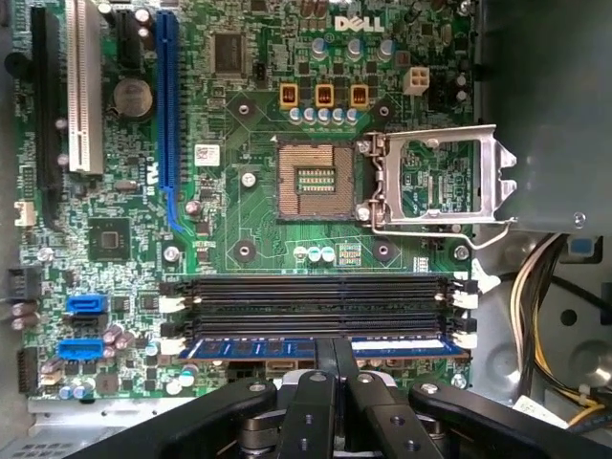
What's the spatial distance between the CPU socket at (316, 181) and the ram at (295, 348) in cm?
=> 8.7 centimetres.
Guess how far the CPU socket at (316, 181) is from the lens. Measure in cm.
=> 20.2 centimetres.
How far is the spot at (424, 362) away from the spot at (552, 77) in cm?
=> 15.2 centimetres.
How far are the spot at (84, 127) and the spot at (116, 426) from each other in cm?
=> 16.4 centimetres.
Is it the spot at (552, 77) or the spot at (481, 381) that's farther from the camera?
=> The spot at (481, 381).
